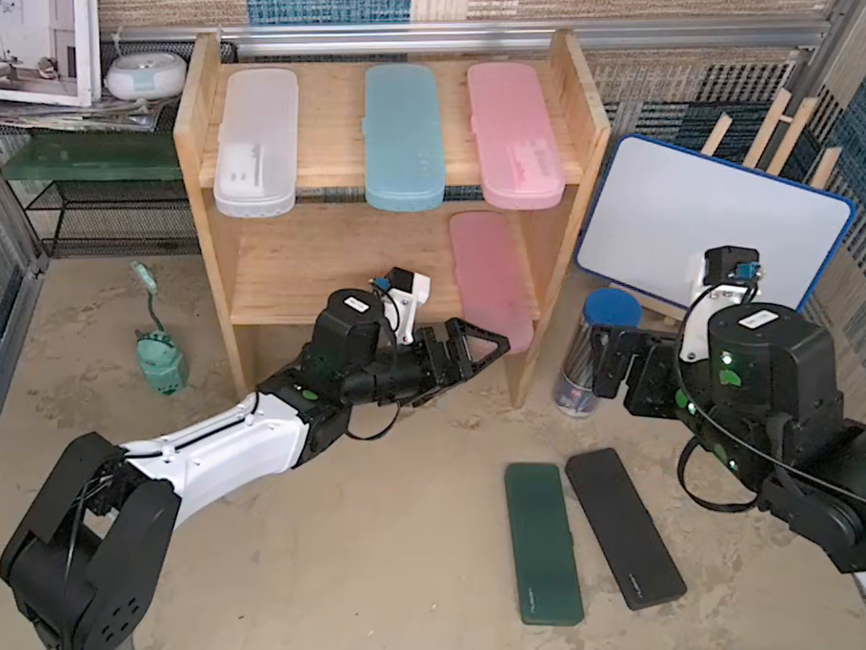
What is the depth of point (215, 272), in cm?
79.9
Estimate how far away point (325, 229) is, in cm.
95.8
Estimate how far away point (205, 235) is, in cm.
75.6
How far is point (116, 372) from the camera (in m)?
1.077
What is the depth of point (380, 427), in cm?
76.5
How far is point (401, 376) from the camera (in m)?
0.751
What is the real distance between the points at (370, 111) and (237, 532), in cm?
54.9
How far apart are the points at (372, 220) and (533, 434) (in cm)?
37.1
